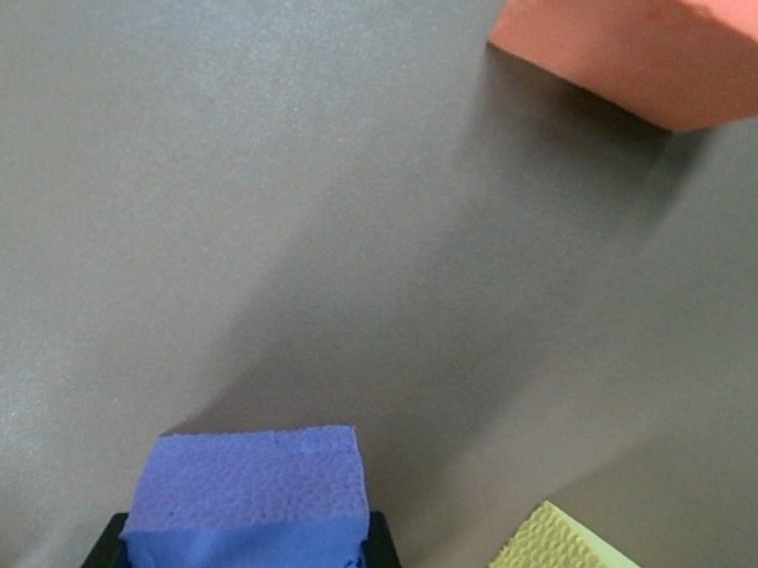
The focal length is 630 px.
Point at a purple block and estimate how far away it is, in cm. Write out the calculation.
Position in the image: (248, 523)
Endpoints: (133, 565), (358, 560)
Span in the image = √((358 - 133)² + (565 - 560)²) = 225 px
Physical span ≈ 4.9 cm
Depth = focal length × physical span / span in the image = 630 × 4.9 / 225 = 13.7 cm
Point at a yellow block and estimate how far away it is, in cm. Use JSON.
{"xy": [552, 560], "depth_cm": 17.6}
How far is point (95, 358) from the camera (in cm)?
18.8
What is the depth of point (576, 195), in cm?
18.0
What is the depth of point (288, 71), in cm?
17.5
